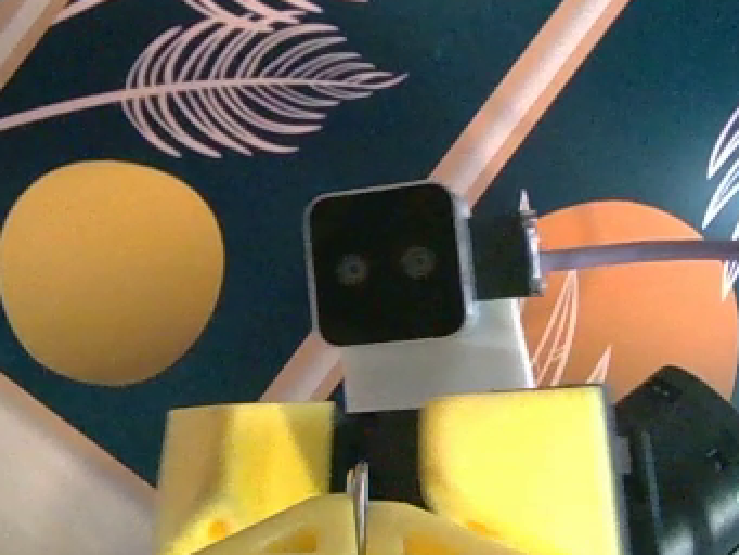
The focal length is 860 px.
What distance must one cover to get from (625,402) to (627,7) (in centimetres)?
48.1

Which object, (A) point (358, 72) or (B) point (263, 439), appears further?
(A) point (358, 72)

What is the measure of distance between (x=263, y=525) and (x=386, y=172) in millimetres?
602

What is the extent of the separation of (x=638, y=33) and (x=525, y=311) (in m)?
0.240

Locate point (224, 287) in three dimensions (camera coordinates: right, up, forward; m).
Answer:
(-0.114, -0.007, 0.673)

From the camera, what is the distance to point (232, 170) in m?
0.669

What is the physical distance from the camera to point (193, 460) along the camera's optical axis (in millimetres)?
150

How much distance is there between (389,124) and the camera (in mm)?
674

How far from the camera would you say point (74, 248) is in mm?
664

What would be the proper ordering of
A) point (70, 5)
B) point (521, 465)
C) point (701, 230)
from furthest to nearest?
point (701, 230)
point (70, 5)
point (521, 465)

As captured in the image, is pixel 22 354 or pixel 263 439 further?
pixel 22 354

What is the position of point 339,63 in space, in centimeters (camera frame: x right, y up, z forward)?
(-2.4, 16.9, 66.9)

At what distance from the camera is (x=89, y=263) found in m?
0.666

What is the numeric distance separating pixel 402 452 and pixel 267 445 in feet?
0.191

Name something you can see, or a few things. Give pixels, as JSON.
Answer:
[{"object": "keyring", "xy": [360, 506]}]

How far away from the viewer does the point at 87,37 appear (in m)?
0.655

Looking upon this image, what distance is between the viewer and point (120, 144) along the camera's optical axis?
0.662 m

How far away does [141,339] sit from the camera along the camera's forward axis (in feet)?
2.203
